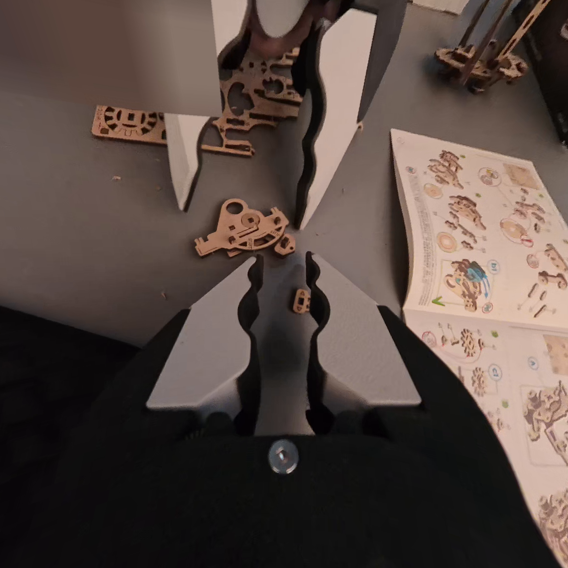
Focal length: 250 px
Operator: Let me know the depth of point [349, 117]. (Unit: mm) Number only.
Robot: 129
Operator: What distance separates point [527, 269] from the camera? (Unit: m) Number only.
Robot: 0.173
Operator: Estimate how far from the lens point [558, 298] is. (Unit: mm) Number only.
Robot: 176
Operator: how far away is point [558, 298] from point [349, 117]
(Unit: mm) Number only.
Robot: 192
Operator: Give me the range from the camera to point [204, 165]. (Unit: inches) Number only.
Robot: 6.6
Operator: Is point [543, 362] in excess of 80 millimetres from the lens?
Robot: Yes
